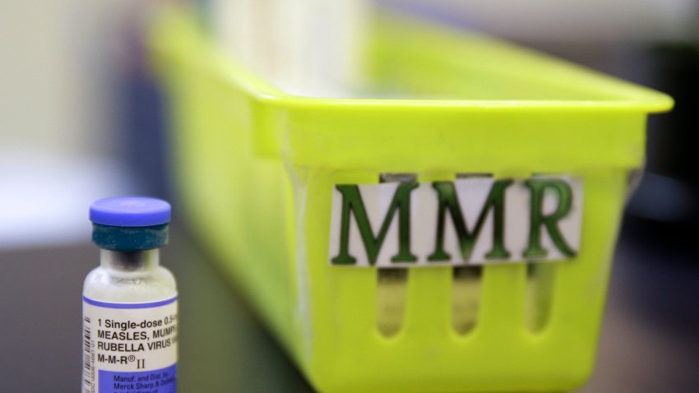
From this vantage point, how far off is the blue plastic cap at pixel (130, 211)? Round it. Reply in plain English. From the lens, the blue plastic cap at pixel (130, 211) is about 27 cm away.
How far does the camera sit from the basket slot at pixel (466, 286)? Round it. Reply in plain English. The basket slot at pixel (466, 286) is at a depth of 29 cm.
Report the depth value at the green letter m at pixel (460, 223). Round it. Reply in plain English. Relative to the camera, the green letter m at pixel (460, 223) sits at a depth of 29 cm.
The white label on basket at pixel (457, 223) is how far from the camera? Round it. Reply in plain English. The distance between the camera and the white label on basket at pixel (457, 223) comes out to 28 cm.
